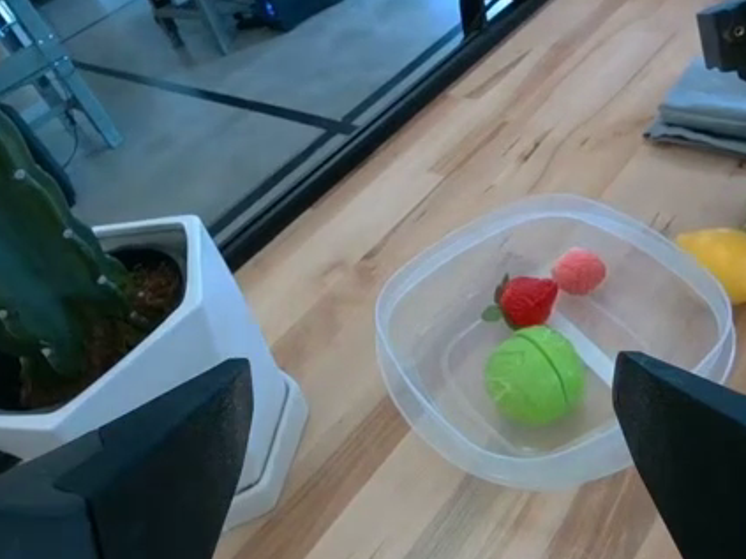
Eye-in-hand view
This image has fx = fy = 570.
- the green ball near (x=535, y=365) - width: 4.8 centimetres
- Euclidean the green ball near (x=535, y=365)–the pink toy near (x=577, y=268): 9.6 centimetres
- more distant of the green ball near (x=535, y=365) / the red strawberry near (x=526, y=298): the red strawberry
